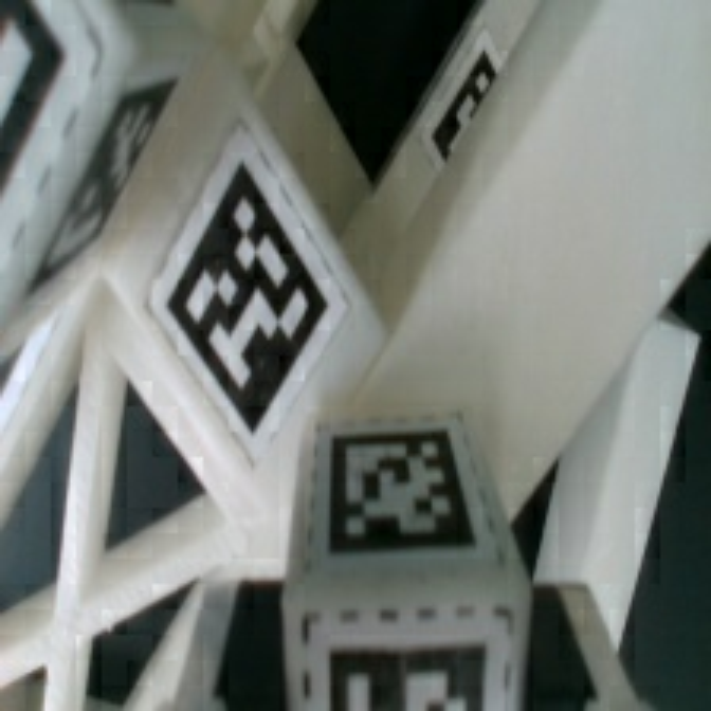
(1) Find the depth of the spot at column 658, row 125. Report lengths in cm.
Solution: Around 8 centimetres.
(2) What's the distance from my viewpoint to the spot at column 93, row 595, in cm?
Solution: I'd say 10 centimetres.
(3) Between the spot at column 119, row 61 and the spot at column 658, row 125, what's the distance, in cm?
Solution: Straight line: 7 centimetres.
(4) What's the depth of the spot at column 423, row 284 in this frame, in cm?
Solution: 8 centimetres.
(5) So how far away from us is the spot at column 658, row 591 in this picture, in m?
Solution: The camera is 0.21 metres from the spot at column 658, row 591.
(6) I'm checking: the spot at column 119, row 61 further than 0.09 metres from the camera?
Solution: no
